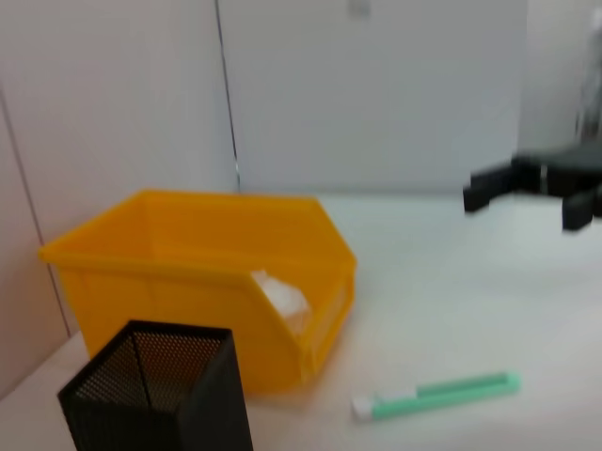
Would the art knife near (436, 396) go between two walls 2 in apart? Yep
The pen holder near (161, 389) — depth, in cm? 37.5 cm
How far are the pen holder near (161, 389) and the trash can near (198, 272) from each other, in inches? 3.1 in
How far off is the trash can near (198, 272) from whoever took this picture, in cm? 39.5 cm
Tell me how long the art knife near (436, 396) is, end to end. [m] 0.126 m
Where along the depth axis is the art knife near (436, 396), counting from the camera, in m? 0.413 m
